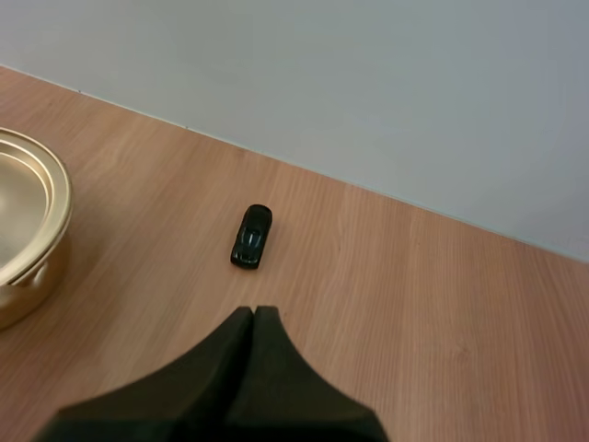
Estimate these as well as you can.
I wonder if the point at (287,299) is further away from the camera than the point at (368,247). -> No.
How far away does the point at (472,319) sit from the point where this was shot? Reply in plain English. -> I'd estimate 13.7 in.
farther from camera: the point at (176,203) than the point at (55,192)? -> Yes.
